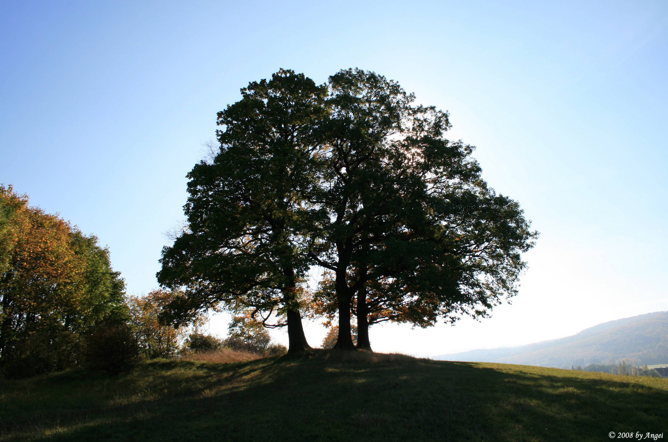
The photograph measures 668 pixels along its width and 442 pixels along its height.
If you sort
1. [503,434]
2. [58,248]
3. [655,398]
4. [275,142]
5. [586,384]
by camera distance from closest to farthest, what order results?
[503,434], [655,398], [586,384], [275,142], [58,248]

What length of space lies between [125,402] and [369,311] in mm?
17215

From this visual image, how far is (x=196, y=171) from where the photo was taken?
21.0m

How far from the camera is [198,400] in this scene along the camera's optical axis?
14.2m

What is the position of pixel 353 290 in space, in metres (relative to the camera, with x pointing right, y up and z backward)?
(1.30, -4.61, -23.78)

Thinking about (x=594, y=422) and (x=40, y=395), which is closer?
(x=594, y=422)

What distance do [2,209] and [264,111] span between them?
69.2 ft

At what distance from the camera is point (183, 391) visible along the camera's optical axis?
16.1 metres

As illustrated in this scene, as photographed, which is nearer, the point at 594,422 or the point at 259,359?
the point at 594,422

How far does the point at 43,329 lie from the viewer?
28.4 metres

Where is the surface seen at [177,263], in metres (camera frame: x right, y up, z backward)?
(-8.75, -2.39, -20.08)

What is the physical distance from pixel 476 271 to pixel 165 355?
98.1ft

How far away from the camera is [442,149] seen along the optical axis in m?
22.6

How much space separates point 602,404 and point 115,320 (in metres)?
33.4

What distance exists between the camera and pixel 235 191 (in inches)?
824

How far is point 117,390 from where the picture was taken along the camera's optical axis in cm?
1758

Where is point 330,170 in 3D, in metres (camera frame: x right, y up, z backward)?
(-0.23, 3.48, -24.97)

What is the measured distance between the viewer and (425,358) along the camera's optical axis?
25.4 meters

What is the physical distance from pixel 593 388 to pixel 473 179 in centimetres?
1356

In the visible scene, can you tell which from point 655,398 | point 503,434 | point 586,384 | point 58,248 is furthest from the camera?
point 58,248

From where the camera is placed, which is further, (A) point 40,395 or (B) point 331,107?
(B) point 331,107

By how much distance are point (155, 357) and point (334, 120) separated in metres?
26.3

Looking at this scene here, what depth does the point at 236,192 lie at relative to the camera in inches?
829
